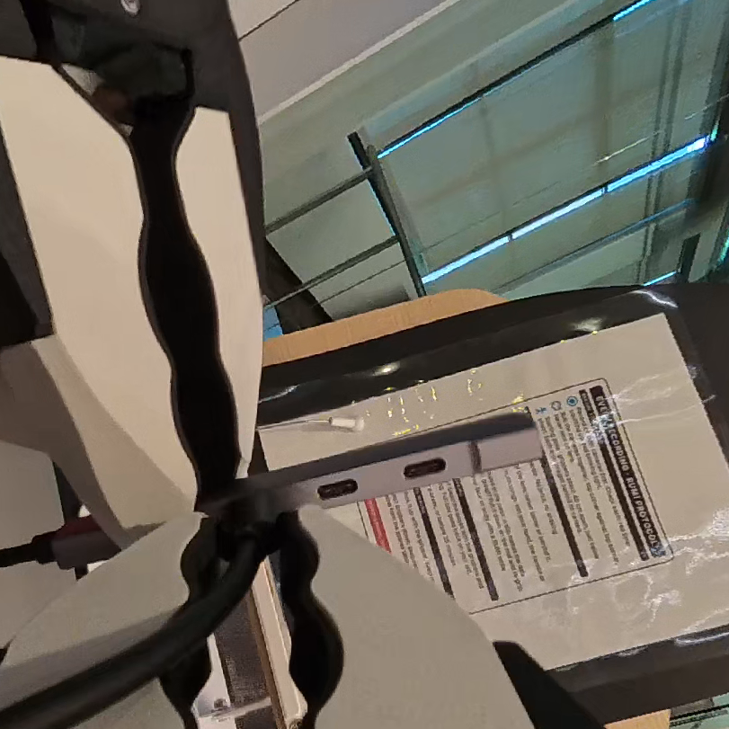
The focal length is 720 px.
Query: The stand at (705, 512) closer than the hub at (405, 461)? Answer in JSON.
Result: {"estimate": false}
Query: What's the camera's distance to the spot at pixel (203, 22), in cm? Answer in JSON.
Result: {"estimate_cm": 16.6}
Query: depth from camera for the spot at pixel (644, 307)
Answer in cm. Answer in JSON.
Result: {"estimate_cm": 54.4}
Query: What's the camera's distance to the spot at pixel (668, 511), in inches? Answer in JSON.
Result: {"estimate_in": 18.8}
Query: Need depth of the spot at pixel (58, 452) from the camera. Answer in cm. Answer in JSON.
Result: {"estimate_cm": 12.7}
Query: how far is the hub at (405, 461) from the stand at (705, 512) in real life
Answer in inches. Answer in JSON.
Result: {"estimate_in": 15.4}
